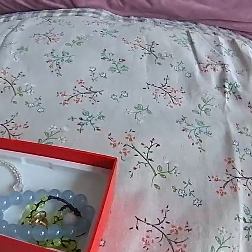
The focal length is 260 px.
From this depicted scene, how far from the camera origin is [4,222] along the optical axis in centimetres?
17.6

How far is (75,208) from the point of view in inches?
7.73

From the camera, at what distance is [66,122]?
0.31m

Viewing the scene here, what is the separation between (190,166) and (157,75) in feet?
0.50

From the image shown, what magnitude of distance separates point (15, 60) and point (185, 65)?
0.843 ft

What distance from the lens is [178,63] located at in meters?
0.39

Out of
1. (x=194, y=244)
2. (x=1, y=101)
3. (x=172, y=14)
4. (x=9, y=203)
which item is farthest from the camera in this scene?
(x=172, y=14)

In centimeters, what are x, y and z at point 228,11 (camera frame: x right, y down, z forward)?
(25.2, -28.1, 55.9)

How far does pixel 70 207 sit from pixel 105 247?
0.05m

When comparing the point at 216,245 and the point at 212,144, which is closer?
the point at 216,245

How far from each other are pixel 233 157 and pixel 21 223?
23.9cm

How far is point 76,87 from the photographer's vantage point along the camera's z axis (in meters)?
0.36

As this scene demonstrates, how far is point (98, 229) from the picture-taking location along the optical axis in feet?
0.58

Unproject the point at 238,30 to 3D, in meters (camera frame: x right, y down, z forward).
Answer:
(0.280, -0.243, 0.575)

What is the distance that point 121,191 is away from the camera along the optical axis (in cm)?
25.5

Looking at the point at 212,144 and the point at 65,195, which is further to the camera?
the point at 212,144

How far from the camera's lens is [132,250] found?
21.1cm
